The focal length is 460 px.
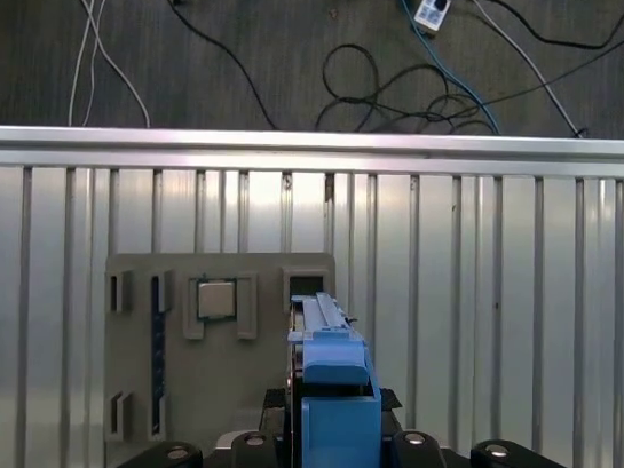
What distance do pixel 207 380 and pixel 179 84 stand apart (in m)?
1.052

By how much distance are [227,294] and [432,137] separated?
238mm

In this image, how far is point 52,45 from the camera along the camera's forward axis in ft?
4.080

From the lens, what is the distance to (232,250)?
0.417 m

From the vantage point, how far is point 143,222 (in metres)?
0.414

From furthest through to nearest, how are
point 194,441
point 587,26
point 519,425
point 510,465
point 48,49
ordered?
point 587,26 > point 48,49 > point 519,425 > point 194,441 > point 510,465

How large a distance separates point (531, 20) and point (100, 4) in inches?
48.51

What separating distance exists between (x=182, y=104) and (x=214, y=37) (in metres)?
0.211

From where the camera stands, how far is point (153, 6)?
1256 millimetres

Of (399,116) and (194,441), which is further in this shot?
(399,116)

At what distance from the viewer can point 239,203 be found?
1.385 ft

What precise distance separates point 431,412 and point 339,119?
3.222ft

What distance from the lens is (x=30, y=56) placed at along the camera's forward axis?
48.84 inches

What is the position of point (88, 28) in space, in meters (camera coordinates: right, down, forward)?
(-0.628, -0.580, 1.249)

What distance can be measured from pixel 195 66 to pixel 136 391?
42.00 inches

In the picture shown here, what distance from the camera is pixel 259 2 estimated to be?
1.270 meters

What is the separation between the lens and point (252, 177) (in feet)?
1.382

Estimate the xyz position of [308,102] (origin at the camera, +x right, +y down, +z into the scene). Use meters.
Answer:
(-0.010, -0.368, 1.274)

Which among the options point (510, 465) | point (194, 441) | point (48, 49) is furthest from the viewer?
point (48, 49)

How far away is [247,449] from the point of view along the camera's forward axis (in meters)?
0.105

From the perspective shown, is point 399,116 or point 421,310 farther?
point 399,116

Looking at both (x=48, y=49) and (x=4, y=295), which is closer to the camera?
(x=4, y=295)

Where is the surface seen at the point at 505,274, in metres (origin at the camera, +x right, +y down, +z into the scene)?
(0.182, 0.038, 0.434)
